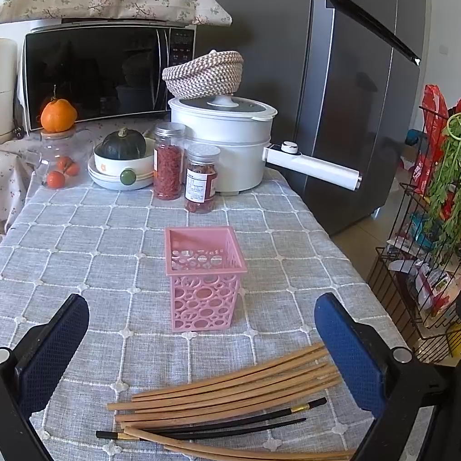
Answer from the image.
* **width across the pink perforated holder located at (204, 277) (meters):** 0.069
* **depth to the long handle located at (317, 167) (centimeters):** 53.0
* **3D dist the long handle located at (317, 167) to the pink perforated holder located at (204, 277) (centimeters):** 38.4
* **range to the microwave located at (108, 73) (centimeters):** 60.4
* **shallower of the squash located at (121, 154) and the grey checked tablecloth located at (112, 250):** grey checked tablecloth
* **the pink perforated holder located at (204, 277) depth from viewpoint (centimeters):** 26.9
